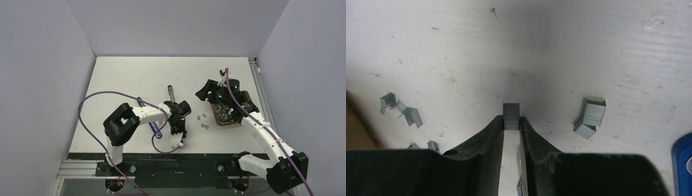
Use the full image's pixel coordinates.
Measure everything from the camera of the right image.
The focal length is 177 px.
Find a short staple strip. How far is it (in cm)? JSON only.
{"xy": [511, 111], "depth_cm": 14.0}
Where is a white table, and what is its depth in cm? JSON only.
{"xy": [575, 45], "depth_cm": 10.8}
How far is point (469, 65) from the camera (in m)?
0.14
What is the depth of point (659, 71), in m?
0.10
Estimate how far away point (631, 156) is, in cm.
3.3
